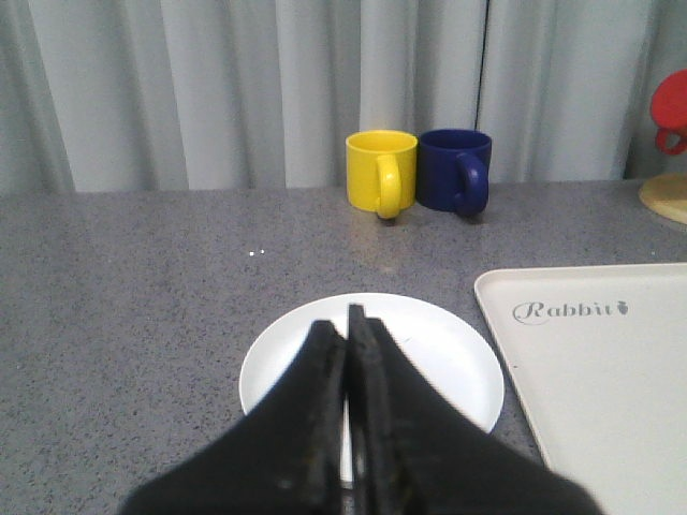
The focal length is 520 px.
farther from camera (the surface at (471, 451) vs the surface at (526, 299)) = surface at (526, 299)
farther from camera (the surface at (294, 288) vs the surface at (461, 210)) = surface at (461, 210)
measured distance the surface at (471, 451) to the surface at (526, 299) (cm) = 43
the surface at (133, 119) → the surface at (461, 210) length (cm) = 44
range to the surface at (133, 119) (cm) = 70
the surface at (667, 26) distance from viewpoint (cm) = 63
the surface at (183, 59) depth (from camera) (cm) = 65
